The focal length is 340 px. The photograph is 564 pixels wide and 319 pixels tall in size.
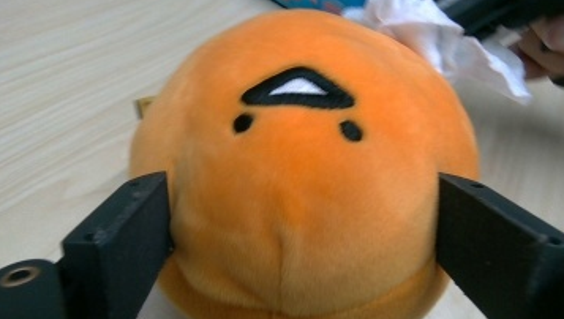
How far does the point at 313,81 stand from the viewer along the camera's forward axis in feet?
0.300

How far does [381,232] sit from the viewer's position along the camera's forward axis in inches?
3.37

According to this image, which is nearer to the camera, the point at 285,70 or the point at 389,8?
the point at 285,70

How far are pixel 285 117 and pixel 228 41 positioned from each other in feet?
0.109

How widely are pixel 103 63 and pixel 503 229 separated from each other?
0.264 metres

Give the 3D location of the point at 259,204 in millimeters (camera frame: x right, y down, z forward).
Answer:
(-6, 11, 84)

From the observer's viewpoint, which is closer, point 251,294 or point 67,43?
point 251,294

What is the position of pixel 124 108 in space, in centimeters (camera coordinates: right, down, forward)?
(-10.2, -3.3, 21.8)

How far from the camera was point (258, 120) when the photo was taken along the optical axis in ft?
0.312

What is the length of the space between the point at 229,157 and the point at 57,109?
0.175 meters

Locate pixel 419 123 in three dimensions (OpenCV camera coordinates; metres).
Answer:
(0.036, -0.009, 0.092)

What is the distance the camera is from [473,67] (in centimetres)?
14.6

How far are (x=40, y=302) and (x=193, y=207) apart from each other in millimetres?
38

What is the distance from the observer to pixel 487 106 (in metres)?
0.282

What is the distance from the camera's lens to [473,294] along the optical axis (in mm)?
77

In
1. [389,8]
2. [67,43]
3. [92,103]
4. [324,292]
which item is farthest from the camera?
[67,43]

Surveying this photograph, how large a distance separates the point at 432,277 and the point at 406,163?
1.19 inches

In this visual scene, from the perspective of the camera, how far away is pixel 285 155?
0.090m

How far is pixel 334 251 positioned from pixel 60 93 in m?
0.221

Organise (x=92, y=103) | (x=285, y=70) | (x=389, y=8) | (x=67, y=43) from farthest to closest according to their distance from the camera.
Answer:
(x=67, y=43)
(x=92, y=103)
(x=389, y=8)
(x=285, y=70)

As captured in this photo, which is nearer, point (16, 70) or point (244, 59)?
point (244, 59)

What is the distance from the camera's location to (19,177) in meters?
0.170

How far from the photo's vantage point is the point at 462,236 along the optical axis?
0.080 meters
